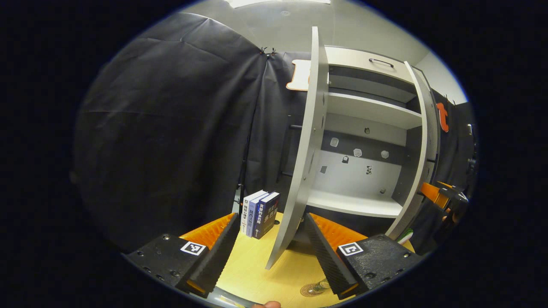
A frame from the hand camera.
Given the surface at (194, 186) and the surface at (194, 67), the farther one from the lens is the surface at (194, 186).
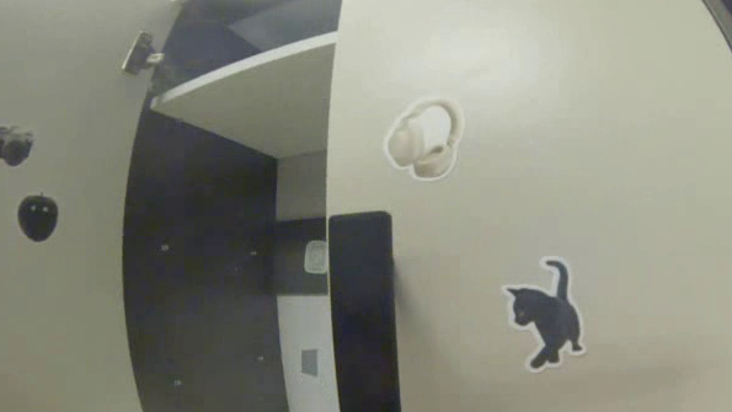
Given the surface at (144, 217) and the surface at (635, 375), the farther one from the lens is the surface at (144, 217).
